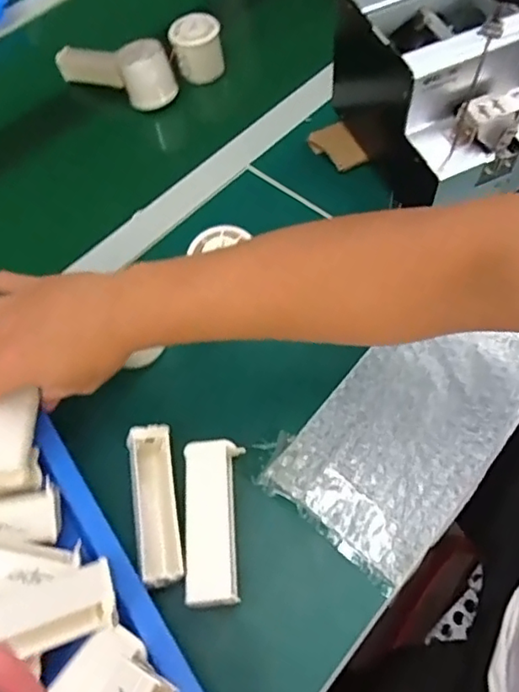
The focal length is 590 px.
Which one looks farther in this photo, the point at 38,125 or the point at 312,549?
the point at 38,125

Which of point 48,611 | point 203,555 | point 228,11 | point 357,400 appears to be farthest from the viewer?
point 228,11

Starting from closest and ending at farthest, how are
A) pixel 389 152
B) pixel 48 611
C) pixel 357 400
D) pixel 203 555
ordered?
pixel 48 611 → pixel 203 555 → pixel 357 400 → pixel 389 152

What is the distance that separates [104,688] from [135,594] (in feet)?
0.168

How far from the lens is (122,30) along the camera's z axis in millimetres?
1067

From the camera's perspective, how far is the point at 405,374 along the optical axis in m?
0.466

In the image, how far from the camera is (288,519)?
435 mm

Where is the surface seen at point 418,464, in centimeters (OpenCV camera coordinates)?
(11.8, 8.5, 43.6)

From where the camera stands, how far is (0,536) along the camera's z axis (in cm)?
41.7

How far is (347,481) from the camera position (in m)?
0.437

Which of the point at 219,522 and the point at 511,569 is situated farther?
the point at 511,569

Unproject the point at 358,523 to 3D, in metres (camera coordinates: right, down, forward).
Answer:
(0.071, 0.121, 0.423)

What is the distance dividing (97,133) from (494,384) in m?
0.590

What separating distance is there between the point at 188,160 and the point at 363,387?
1.522 feet

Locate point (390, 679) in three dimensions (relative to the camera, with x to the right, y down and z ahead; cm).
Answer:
(13.2, 32.5, 61.2)

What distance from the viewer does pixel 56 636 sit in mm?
375

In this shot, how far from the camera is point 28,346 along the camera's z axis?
0.384 m

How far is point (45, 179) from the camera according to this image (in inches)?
32.53

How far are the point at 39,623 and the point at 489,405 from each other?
331 millimetres

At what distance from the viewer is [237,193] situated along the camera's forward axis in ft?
1.992

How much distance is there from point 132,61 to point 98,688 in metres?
0.579

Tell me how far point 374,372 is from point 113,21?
930 mm
